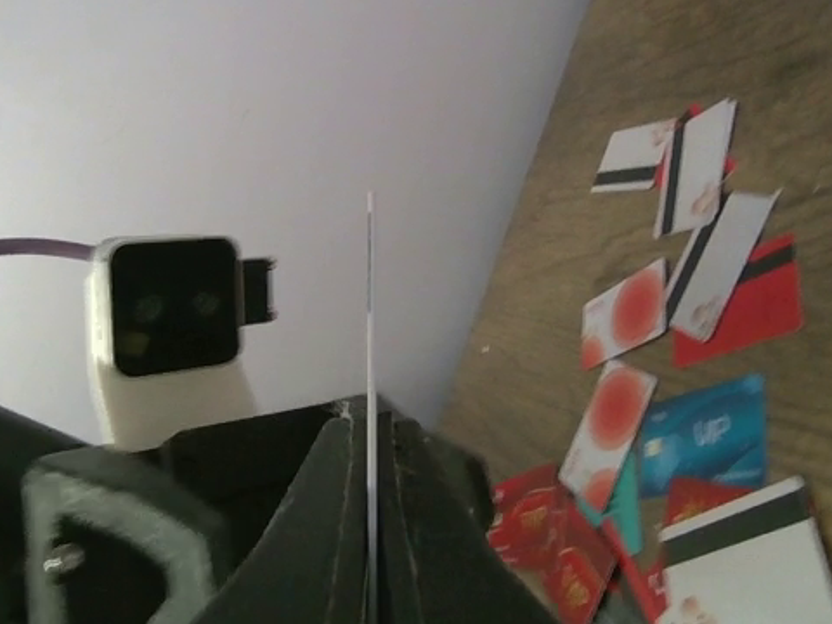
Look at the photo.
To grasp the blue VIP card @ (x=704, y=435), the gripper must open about 0.05 m.
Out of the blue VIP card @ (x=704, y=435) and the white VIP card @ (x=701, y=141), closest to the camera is the blue VIP card.
